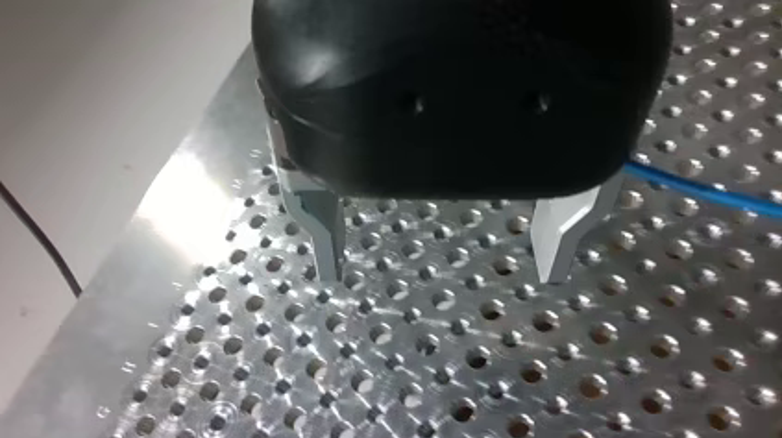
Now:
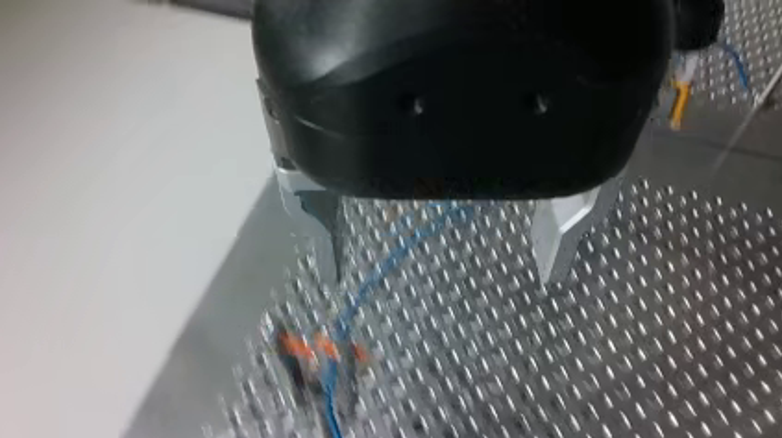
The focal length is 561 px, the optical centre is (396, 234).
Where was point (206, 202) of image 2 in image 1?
out of view
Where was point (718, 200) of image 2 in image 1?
out of view
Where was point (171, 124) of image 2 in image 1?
out of view
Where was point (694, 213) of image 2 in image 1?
out of view
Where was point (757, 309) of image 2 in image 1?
out of view
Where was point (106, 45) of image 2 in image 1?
out of view
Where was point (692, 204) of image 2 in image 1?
out of view
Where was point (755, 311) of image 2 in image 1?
out of view
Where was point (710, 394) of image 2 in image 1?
out of view
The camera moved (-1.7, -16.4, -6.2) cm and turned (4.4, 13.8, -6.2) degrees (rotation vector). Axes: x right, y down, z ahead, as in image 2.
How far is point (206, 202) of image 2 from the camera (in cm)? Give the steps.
Same point in image 1: out of view, so can't triangulate
Depth by eye ≈ 46.3 cm
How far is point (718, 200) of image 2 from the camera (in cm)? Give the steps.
Same point in image 1: out of view, so can't triangulate
Depth by eye ≈ 46.8 cm
